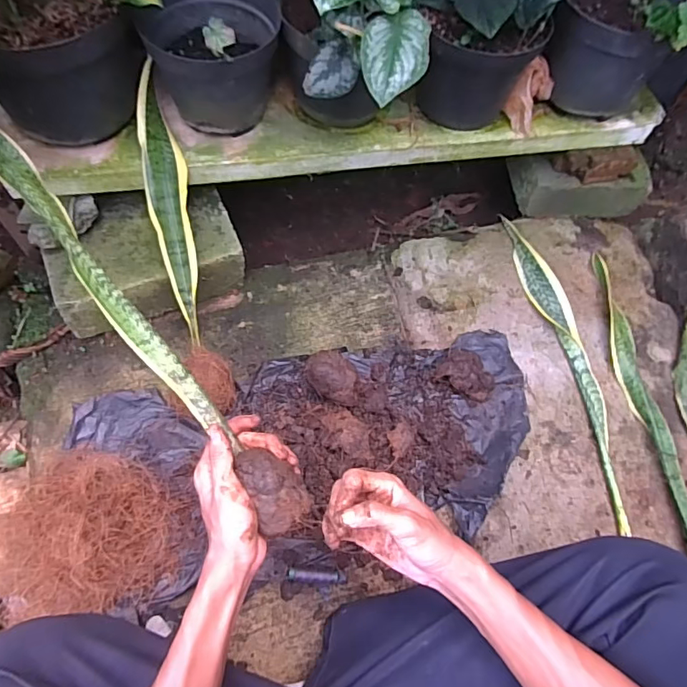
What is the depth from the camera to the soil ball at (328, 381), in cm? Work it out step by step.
Opposite edges: (336, 350), (336, 404)
Real size parallel to the image plane ~ 7.3 cm
Size in pixels = 404 - 350 = 54 px
Focal length ~ 490 px
Depth = focal length * real size / size in pixels = 490 * 7.3 / 54 = 66.2 cm
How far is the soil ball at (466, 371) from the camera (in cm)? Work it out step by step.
Opposite edges: (439, 357), (492, 391)
Real size parallel to the image plane ~ 9.0 cm
Size in pixels = sqrt((492 - 439)**2 + (391 - 357)**2) = 63 px
Depth = focal length * real size / size in pixels = 490 * 9.0 / 63 = 70.0 cm
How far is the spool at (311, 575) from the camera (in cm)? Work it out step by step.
Opposite edges: (285, 576), (344, 579)
Real size parallel to the image plane ~ 7.2 cm
Size in pixels = sqrt((344 - 285)**2 + (579 - 576)**2) = 59 px
Depth = focal length * real size / size in pixels = 490 * 7.2 / 59 = 59.8 cm
